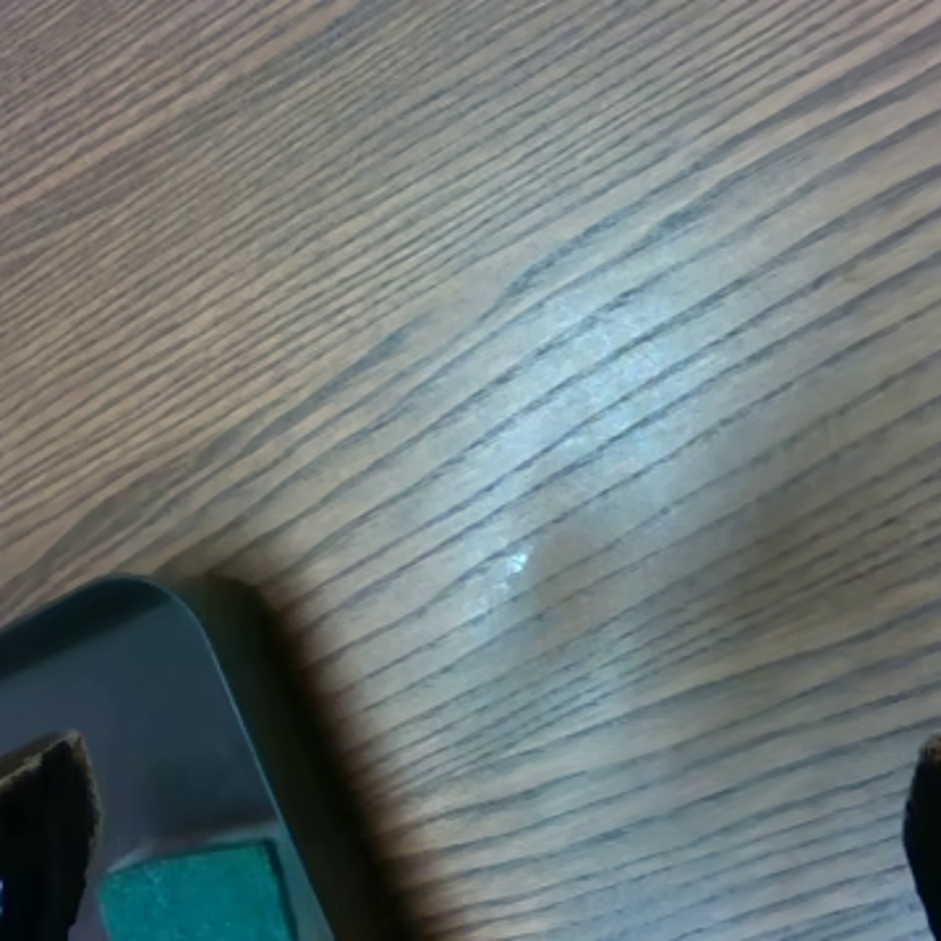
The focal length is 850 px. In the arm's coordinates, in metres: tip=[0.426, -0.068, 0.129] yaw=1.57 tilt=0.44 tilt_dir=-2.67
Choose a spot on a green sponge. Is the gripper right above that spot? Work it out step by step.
Green sponge: pixel (194, 897)
Going straight down, the gripper lands at: (603, 578)
Gap right in the picture ≈ -0.117 m
Gap up in the picture ≈ -0.097 m
Picture right, in the arm's axes = (cos(yaw), sin(yaw)) = (cos(1.57), sin(1.57)) = (0.001, 1.000)
Picture up, in the arm's axes = (-sin(yaw), cos(yaw)) = (-1.000, 0.001)
Move = gap right × picture right + gap up × picture up = -0.117 × (0.001, 1.000) + (-0.097) × (-1.000, 0.001) = (0.097, -0.117) m
Target = tip + move = (0.426, -0.068) + (0.097, -0.117) = (0.523, -0.185) m
Length of the move = √(0.097² + (-0.117)²) = 0.152 m
Lined up (within 0.02 m)? 0.152 ≥ 0.02, so no
